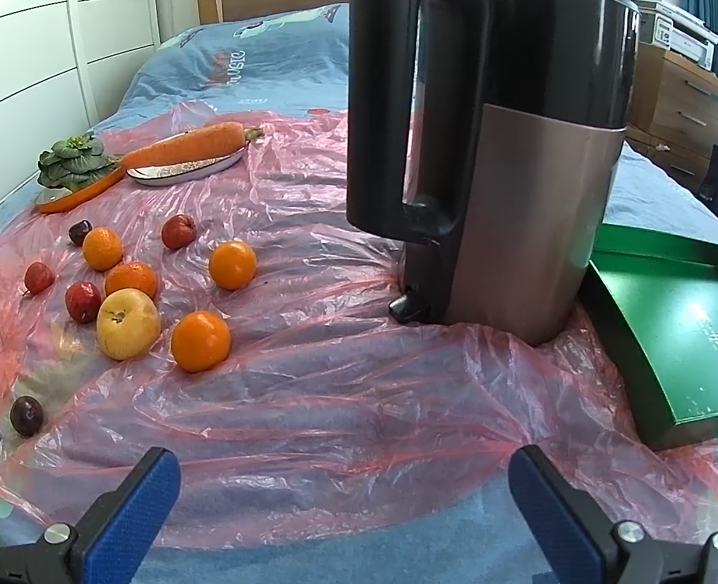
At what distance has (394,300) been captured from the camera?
268 mm

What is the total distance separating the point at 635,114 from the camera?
1319 millimetres

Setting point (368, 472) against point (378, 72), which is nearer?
point (378, 72)

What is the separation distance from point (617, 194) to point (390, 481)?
498mm

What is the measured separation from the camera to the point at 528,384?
20.9 cm

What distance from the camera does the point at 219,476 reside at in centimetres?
17.6

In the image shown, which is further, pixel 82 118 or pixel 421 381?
pixel 82 118

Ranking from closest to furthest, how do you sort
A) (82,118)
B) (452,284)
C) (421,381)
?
(421,381) → (452,284) → (82,118)

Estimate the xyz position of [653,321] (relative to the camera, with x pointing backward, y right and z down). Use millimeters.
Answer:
(-264, 253, 17)

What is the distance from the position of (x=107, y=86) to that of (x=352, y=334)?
5.462ft

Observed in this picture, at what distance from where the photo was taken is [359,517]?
0.532ft

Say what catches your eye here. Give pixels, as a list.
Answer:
- printer (684, 35)

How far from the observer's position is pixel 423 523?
0.517 ft

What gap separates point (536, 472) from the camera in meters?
0.09

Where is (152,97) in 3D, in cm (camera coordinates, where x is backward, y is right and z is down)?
(-100.8, -64.7, -64.6)

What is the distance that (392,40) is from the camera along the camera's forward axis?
12.9cm

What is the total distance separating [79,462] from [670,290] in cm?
50.4

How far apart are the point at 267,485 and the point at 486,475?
111mm
